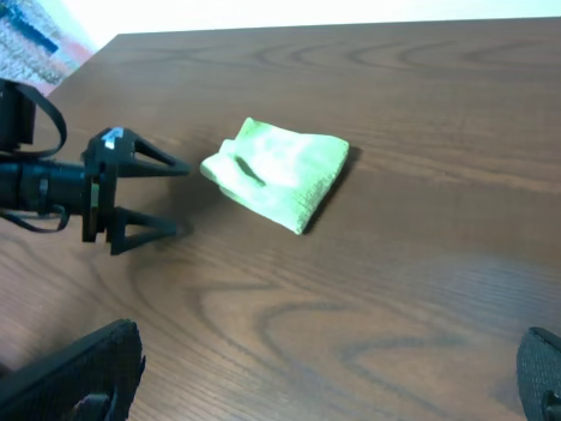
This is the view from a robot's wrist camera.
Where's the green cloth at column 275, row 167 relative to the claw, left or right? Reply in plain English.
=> Left!
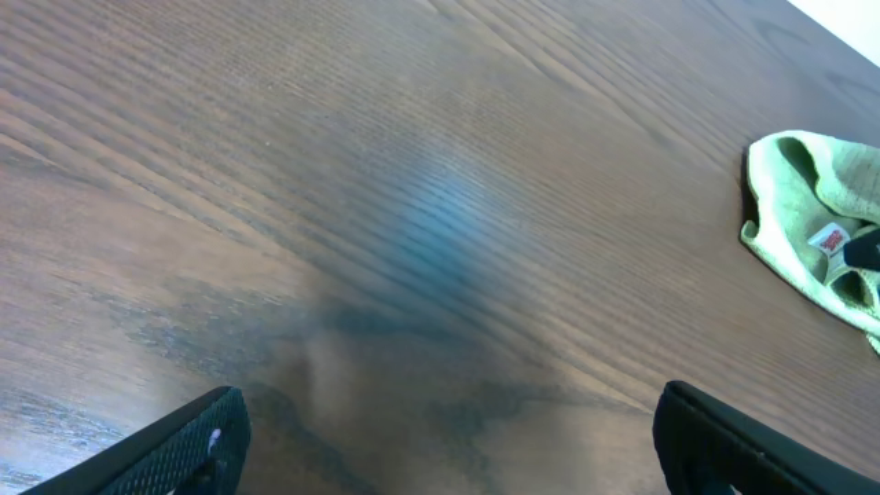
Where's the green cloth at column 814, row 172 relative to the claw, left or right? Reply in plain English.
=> Right!
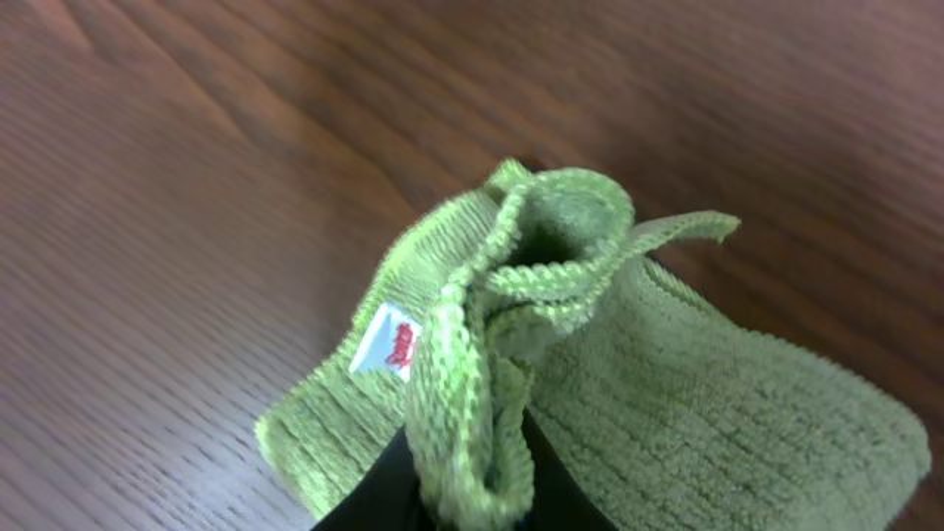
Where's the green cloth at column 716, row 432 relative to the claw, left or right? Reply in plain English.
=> Right!
